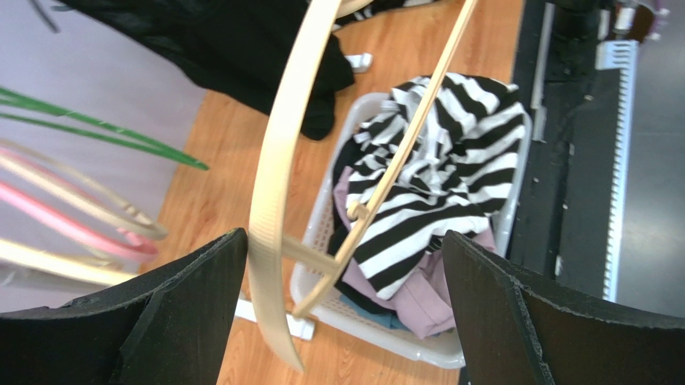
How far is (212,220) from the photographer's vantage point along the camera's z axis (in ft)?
2.42

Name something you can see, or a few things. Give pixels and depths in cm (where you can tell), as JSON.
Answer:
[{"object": "hanger", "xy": [278, 201]}, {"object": "basket", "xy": [402, 340], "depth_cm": 42.1}]

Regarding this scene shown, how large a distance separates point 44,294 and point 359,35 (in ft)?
2.59

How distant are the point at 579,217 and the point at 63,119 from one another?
0.86 meters

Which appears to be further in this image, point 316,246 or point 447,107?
point 316,246

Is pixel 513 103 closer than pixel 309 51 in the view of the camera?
No

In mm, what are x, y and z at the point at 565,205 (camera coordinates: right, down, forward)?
(310, 13, 491)

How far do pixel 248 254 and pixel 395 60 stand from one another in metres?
0.63

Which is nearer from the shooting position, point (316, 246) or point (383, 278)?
point (383, 278)

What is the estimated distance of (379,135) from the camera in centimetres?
50.1

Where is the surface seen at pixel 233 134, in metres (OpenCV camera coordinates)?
(-0.261, -0.141, 0.794)

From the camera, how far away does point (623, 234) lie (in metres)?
0.45

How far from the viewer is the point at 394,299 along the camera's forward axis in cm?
41.2

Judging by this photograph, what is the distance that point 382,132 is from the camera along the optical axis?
1.642 ft

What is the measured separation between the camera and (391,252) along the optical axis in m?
0.39

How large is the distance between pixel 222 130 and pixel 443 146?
55.6 cm

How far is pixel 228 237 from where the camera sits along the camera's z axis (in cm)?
12.7

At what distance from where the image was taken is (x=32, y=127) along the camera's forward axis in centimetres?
58.3
